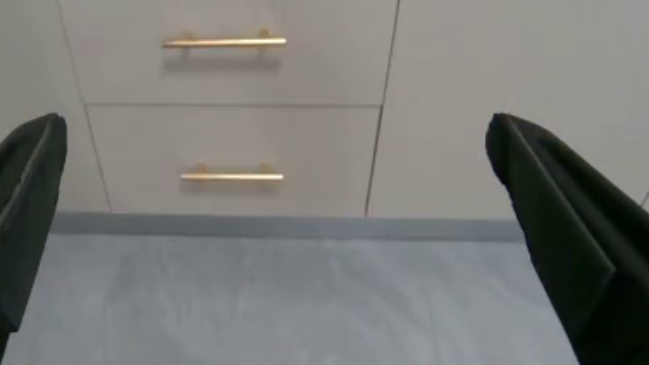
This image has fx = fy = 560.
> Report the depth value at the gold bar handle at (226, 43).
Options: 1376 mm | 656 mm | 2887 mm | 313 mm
656 mm
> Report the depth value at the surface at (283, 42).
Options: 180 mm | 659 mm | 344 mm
659 mm
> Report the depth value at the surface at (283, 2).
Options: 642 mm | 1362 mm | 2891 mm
642 mm
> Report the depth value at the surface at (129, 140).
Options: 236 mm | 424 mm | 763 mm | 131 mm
763 mm
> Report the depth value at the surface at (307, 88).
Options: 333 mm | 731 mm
731 mm
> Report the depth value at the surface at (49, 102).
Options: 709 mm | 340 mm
709 mm
